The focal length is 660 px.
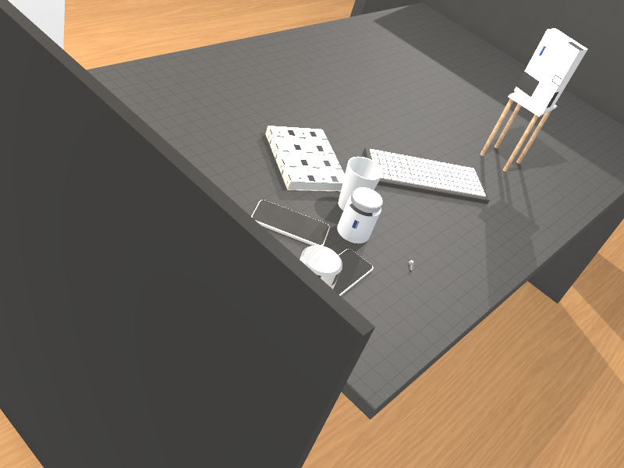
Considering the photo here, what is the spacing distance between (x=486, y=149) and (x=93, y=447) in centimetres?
119.5

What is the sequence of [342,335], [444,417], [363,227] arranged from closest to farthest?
[342,335] → [363,227] → [444,417]

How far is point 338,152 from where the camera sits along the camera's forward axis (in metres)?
1.592

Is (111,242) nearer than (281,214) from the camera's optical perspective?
Yes

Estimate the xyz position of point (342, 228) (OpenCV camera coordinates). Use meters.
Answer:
(0.061, -0.010, 1.345)

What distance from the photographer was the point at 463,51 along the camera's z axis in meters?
2.276

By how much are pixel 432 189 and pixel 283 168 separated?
36.7 cm

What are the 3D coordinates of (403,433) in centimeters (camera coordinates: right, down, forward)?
(26.9, 58.4, 193.5)

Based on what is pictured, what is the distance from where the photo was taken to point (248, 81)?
1.722 metres

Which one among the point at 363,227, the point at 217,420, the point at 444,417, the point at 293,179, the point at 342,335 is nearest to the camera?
the point at 342,335

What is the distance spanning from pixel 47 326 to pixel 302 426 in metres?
0.660

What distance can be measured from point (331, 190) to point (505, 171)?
54.5 centimetres

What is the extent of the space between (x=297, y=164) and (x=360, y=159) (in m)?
0.148

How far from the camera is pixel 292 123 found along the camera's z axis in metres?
1.630

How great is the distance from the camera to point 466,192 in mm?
1586

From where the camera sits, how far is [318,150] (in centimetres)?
152.7

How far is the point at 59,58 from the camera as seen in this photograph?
2.861ft

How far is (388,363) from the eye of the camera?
114.5 cm

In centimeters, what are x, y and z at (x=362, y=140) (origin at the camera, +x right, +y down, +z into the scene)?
(12.7, -23.5, 166.0)

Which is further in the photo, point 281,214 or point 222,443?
point 281,214

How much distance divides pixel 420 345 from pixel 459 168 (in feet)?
2.021

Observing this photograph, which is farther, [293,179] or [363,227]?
[293,179]

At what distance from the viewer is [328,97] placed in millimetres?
1775
